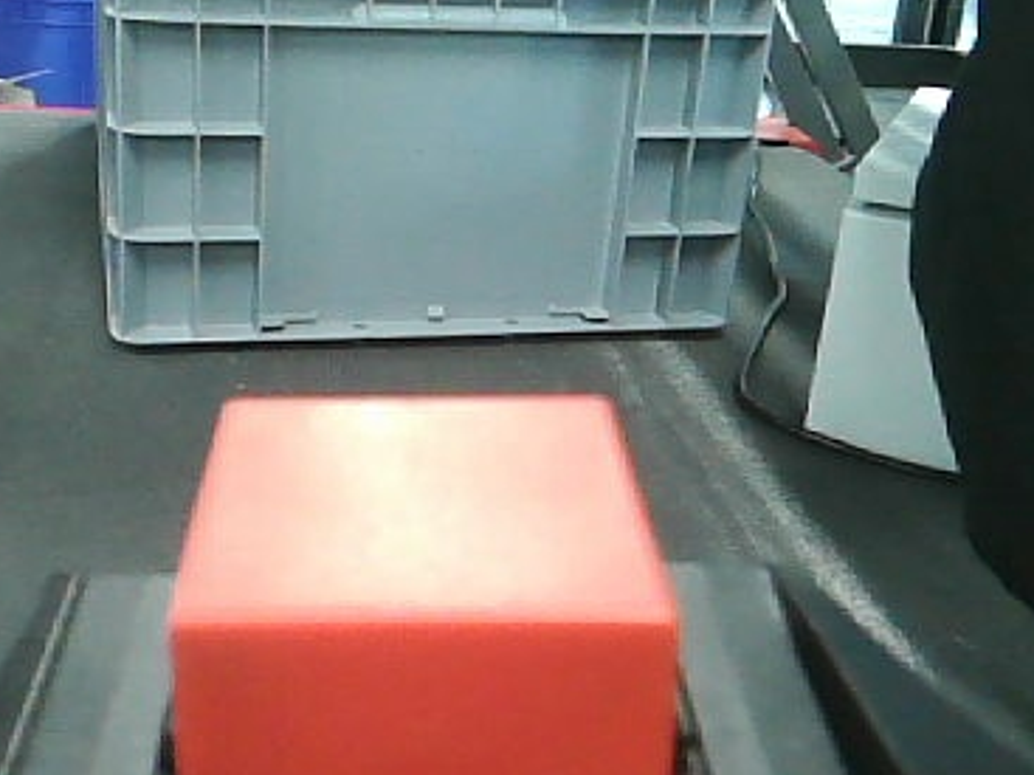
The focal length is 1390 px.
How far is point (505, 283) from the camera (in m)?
0.92
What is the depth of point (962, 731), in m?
0.09
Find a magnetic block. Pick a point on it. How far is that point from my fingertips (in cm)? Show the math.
Where the fingertips would meet: pixel (408, 627), depth ~ 12.0 cm
Magnetic block: pixel (426, 604), depth ~ 8.4 cm
Ahead = object depth - fingertip depth = 8.4 - 12.0 = -3.6 cm
Right of the fingertips ~ 0.1 cm
Down from the fingertips ~ -1.0 cm
Distance = sqrt(ahead**2 + right**2 + down**2) = sqrt((-3.6)**2 + 0.1**2 + (-1.0)**2) = 3.7 cm
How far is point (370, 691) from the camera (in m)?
0.09
